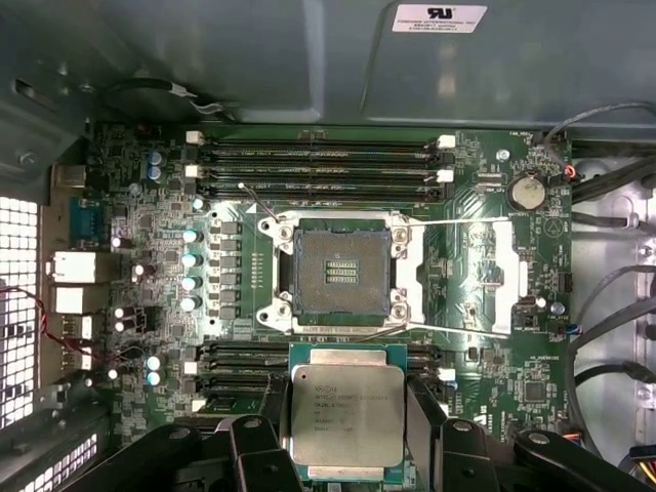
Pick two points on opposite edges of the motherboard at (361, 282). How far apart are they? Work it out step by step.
Physical span: about 28.7 cm
Edges: (108, 285), (571, 280)
Span in the image = sqrt((571 - 108)^2 + (285 - 280)^2) = 463 px
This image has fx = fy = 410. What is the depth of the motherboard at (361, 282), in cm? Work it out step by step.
Distance = focal length * physical span / span in the image = 410 * 28.7 / 463 = 25.4 cm
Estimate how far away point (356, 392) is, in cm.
15.0
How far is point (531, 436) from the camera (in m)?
0.105
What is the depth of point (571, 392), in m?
0.241
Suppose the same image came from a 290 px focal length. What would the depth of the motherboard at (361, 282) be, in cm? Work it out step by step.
Distance = focal length * physical span / span in the image = 290 * 28.7 / 463 = 18.0 cm
